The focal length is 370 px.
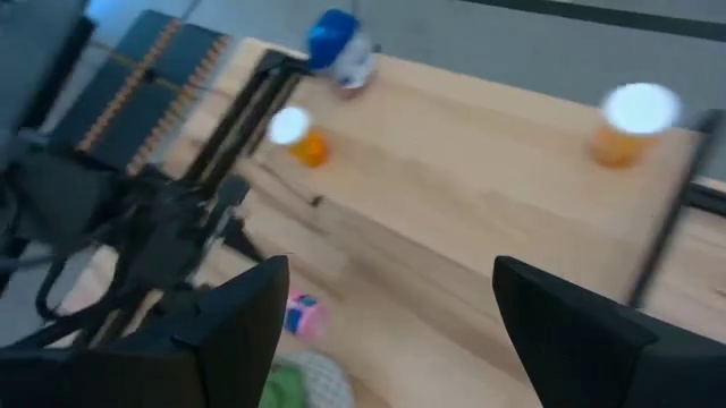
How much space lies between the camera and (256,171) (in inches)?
26.47

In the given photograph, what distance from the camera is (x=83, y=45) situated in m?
0.89

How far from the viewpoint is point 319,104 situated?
47.4cm

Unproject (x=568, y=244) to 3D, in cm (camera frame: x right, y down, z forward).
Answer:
(18.2, 3.3, 32.1)

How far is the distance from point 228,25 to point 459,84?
2.36 metres

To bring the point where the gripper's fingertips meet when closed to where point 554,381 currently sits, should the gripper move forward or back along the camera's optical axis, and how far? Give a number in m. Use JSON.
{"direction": "back", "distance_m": 0.029}

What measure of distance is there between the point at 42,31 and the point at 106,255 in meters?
0.54

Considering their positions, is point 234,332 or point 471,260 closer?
point 234,332

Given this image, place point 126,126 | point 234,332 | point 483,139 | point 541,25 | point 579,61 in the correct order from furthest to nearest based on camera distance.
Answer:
point 126,126
point 541,25
point 579,61
point 483,139
point 234,332

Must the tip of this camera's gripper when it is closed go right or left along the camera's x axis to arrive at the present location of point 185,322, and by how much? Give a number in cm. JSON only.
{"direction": "left", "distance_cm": 4.2}

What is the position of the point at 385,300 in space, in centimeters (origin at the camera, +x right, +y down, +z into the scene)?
(3.5, 13.1, 51.1)

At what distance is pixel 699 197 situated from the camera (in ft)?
1.35

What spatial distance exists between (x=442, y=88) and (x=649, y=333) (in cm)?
39.1

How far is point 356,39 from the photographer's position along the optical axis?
1.323 ft

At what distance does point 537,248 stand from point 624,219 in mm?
75

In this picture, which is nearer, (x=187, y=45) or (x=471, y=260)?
(x=471, y=260)

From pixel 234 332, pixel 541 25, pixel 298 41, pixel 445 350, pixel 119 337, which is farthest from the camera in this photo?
pixel 298 41

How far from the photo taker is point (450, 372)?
1.485 feet

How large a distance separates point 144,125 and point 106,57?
2.849 ft

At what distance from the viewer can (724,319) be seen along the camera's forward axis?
1.250ft

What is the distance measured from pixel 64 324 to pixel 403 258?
0.53 meters

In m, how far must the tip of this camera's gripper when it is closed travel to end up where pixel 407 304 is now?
0.41

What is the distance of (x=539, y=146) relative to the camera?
360 millimetres

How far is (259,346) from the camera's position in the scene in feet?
0.28

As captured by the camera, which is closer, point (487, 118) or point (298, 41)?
point (487, 118)

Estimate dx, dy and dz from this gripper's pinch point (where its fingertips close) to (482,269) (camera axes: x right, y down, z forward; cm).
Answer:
(10.2, 3.9, 23.0)

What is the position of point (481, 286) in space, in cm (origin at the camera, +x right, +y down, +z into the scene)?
(15.6, 10.3, 47.4)
